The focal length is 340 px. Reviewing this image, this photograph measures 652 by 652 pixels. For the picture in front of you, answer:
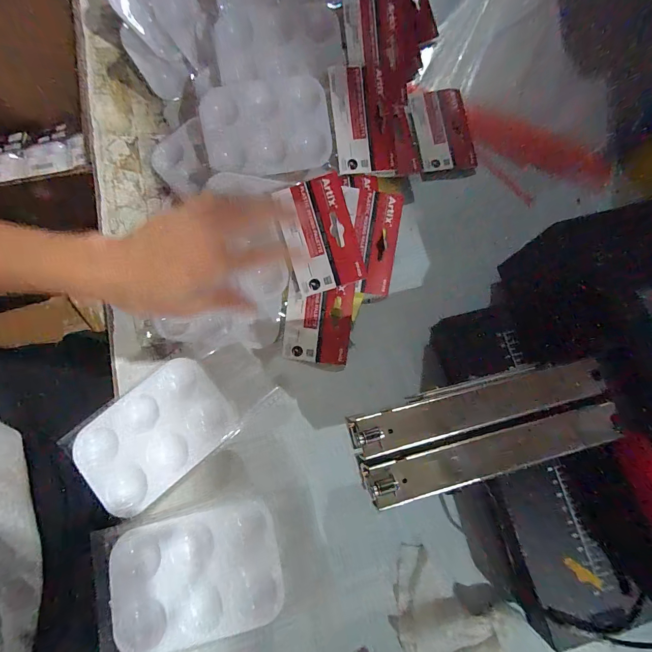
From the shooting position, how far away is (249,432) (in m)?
0.318

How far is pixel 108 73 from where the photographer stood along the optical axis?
0.410 meters

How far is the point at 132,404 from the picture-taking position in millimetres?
292

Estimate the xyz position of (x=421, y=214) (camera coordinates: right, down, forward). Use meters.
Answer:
(0.106, -0.124, 0.377)

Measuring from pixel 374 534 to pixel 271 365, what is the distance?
0.178 metres

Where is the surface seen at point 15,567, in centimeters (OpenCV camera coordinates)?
(-22.5, 17.5, 24.5)

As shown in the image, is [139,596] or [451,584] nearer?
[139,596]

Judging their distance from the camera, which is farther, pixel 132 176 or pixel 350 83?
pixel 132 176

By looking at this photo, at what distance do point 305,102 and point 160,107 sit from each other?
0.621 feet

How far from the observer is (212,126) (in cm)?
33.4

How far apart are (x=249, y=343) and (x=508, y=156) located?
36.5 cm

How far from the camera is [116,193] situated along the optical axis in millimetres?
375

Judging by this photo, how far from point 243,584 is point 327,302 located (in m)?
0.238

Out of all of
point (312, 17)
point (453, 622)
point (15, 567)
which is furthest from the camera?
point (312, 17)

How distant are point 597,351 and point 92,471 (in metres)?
0.414

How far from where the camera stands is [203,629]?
9.69 inches

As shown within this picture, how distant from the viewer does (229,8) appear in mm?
328

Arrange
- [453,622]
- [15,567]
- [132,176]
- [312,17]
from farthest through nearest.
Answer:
[132,176] → [312,17] → [453,622] → [15,567]

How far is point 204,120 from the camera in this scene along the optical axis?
0.333m

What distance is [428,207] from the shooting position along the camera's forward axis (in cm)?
37.7

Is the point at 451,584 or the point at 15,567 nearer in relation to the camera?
the point at 15,567

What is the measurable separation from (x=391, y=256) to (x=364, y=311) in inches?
2.47

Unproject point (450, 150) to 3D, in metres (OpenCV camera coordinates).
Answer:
(0.142, -0.201, 0.386)
